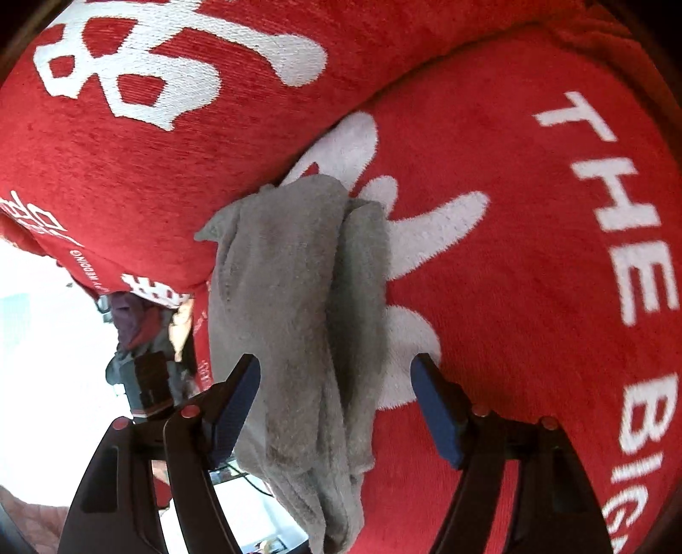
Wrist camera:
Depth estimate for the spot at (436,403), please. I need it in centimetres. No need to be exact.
8 cm
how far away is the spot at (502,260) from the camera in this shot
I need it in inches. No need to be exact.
3 in
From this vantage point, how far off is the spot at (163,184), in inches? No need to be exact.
6 in
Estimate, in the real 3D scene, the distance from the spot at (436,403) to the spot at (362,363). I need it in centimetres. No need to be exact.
5 cm
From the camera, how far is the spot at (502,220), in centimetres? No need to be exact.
9 cm
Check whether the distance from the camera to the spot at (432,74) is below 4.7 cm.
nope
